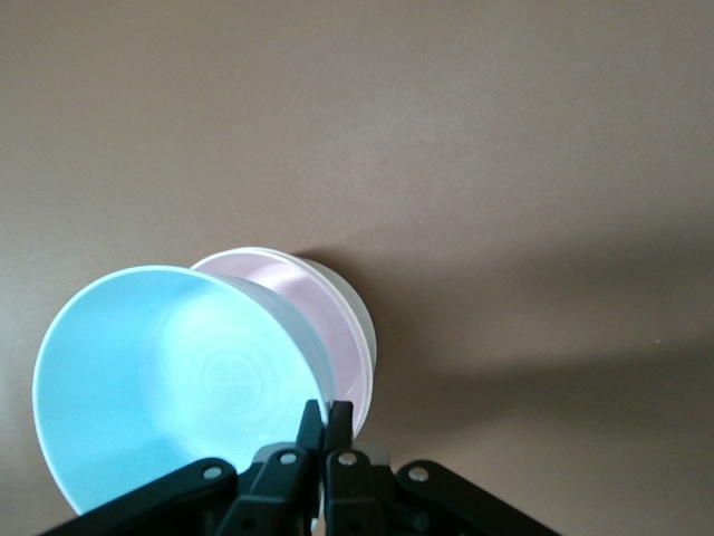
Question: I'm checking: the white bowl at (359, 318) further than 12 centimetres from the camera? Reply YES or NO.
Answer: YES

Question: depth of pixel (652, 403)
I need it in centimeters. Tell me briefly.
Answer: Pixel (652, 403) sits about 20.6 centimetres away.

Question: Estimate the distance from the camera to the blue bowl at (167, 380). I need it in centimeters. Tell me briefly.
Answer: Its depth is about 20.1 centimetres.

Question: What distance is there between the white bowl at (359, 318) and the blue bowl at (167, 380), in centimeters? Tell me briefly.
Answer: Roughly 10.0 centimetres in a straight line.

Question: Compute the depth of pixel (513, 326) in camera coordinates. I need it in centimeters. Tell me briefly.
Answer: The depth is 22.3 centimetres.

Question: Estimate depth: pixel (298, 202). I need it in centimeters. Tell me briefly.
Answer: Roughly 25.4 centimetres.

Question: Range to pixel (86, 247), in centimeters? Tell me briefly.
Answer: Roughly 31.7 centimetres.

Question: How far into the scene is pixel (470, 252), counting from the camera, in centimeters? Tell me briefly.
Answer: Approximately 22.6 centimetres.

